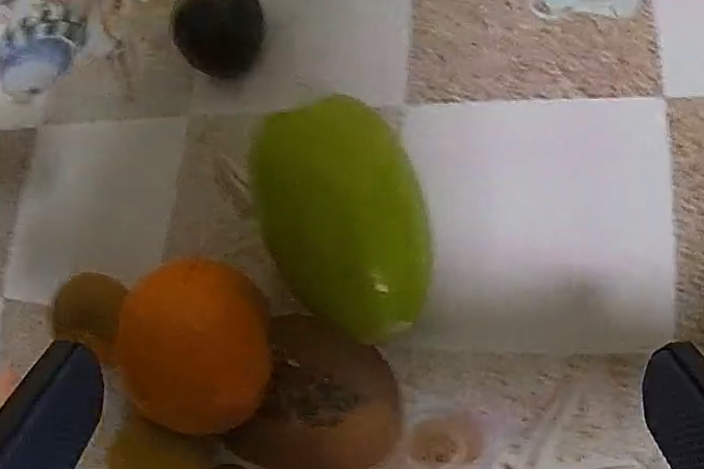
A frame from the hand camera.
Compared to the green fruit at x=333, y=182, does the dark fruit at x=217, y=22 lie to the left or the right in this wrist-camera image?
left
Is the green fruit at x=333, y=182 less than 1.6 cm in width?
no
To reach the dark fruit at x=217, y=22, which vertical direction in the picture must the green fruit at x=333, y=182 travel?
up
